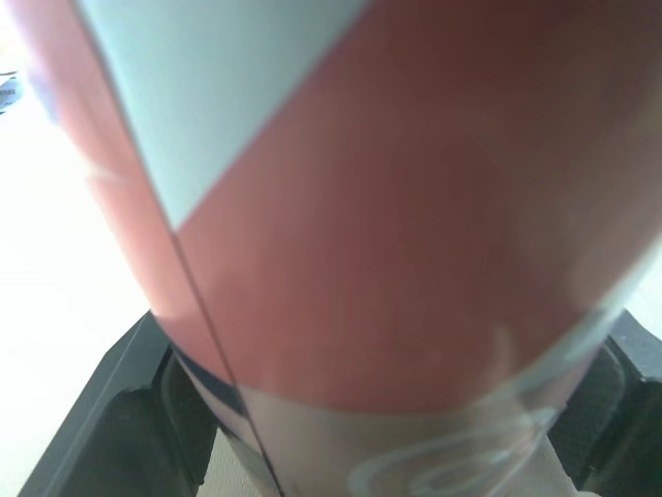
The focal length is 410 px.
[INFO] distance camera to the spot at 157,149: 4.5 cm.
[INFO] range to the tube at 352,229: 4.5 cm.
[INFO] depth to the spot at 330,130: 4.1 cm.
